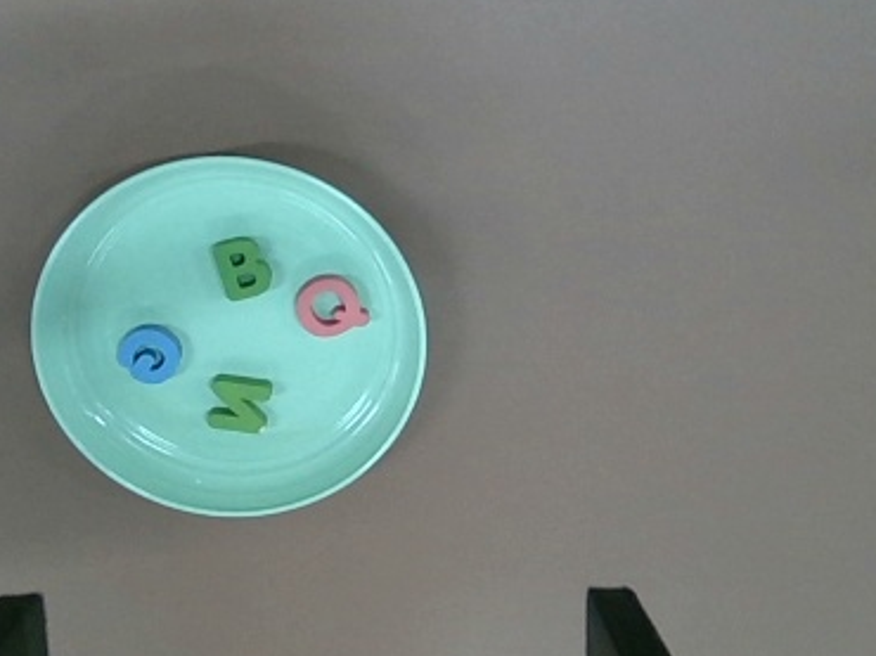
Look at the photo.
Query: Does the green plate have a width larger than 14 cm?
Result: yes
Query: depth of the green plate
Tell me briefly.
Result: Approximately 50.4 cm.
